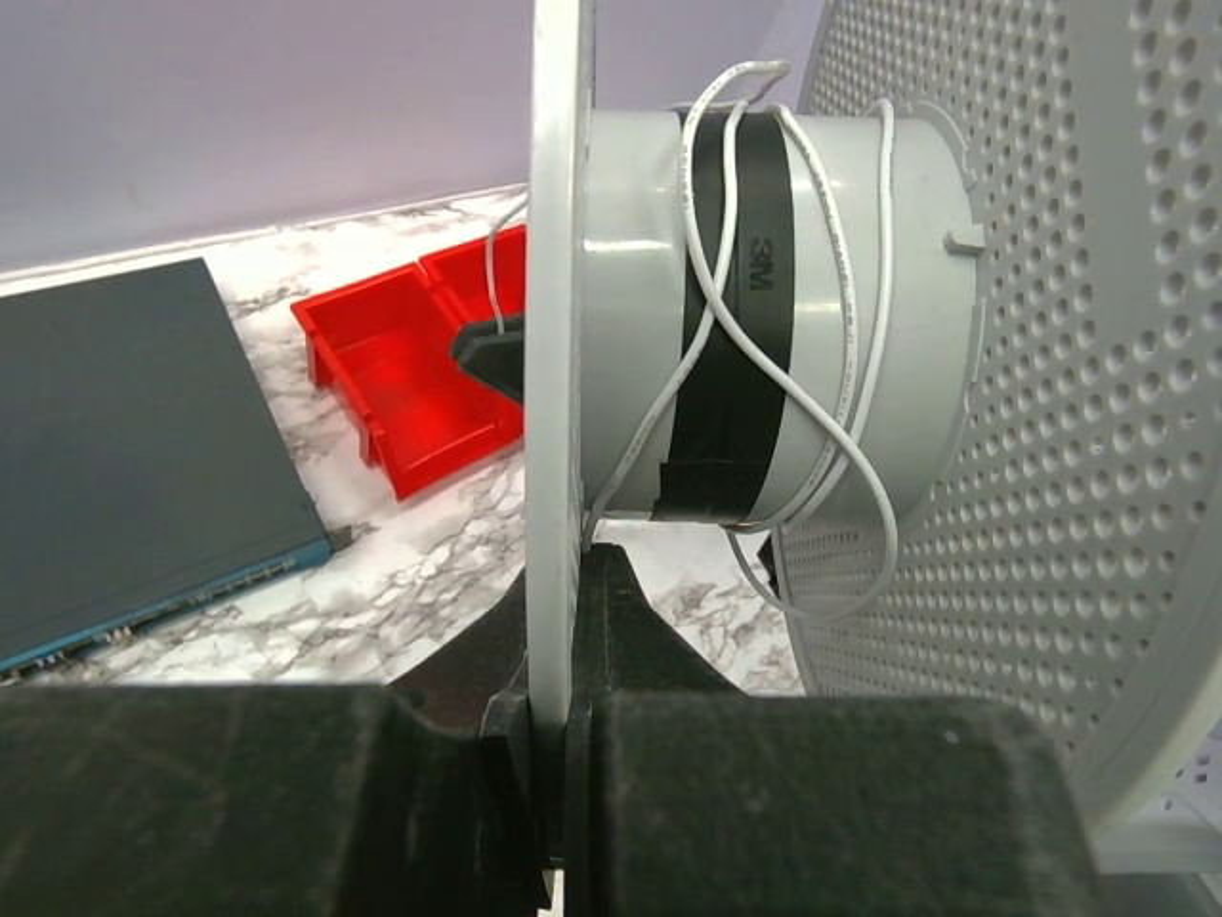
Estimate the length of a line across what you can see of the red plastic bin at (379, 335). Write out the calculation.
Actual size ≈ 18.4 cm
Edges: (385, 274), (454, 471)
Size in pixels = √((454 − 385)² + (471 − 274)²) = 209 px
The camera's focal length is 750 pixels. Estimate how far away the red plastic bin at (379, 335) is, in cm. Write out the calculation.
Distance = focal length × actual size ÷ size in pixels = 750 × 18.4 ÷ 209 = 66.0 cm
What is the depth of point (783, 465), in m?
0.13
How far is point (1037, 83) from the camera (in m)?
0.10
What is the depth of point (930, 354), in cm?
11.9
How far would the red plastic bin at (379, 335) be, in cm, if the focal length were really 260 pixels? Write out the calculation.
Distance = focal length × actual size ÷ size in pixels = 260 × 18.4 ÷ 209 = 22.9 cm
